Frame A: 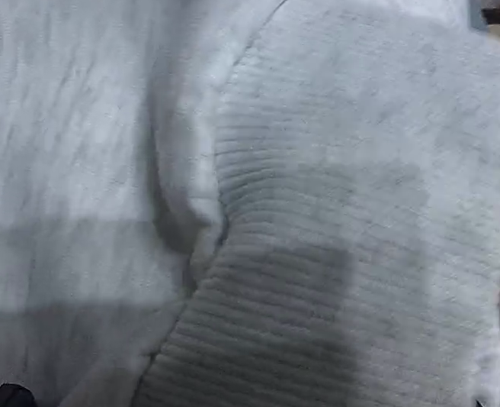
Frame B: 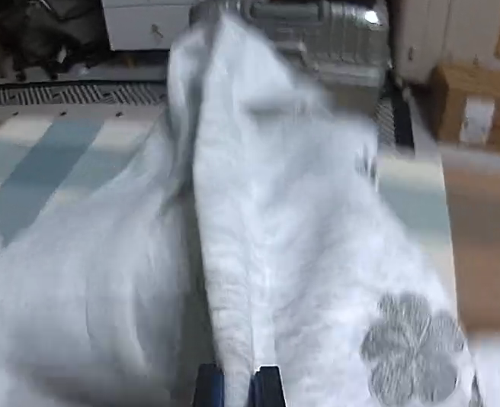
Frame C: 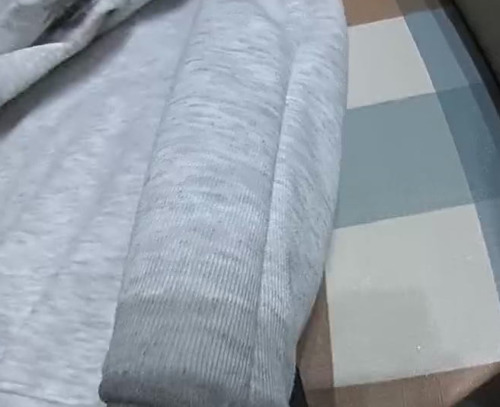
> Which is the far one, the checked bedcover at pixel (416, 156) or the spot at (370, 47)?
the spot at (370, 47)
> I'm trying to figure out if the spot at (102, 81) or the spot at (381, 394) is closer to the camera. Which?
the spot at (381, 394)
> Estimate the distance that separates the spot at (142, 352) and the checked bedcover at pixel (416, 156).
5.7 inches
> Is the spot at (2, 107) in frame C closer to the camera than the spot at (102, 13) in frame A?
nope
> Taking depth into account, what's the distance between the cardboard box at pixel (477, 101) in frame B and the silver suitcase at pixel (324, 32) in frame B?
15.7 inches
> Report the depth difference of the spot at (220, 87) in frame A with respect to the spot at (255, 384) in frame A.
1.1 inches
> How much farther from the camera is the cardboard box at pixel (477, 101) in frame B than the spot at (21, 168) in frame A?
35.9 inches
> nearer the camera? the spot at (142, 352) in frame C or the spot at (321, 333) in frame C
the spot at (142, 352) in frame C
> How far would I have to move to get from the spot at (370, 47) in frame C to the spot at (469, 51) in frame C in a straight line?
2.1 inches
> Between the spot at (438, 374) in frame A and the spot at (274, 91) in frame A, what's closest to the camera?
the spot at (438, 374) in frame A
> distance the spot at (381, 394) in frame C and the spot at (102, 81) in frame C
9.4 inches
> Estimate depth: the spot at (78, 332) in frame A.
3.8 inches
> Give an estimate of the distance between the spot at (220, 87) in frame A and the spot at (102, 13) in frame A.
1.8 inches
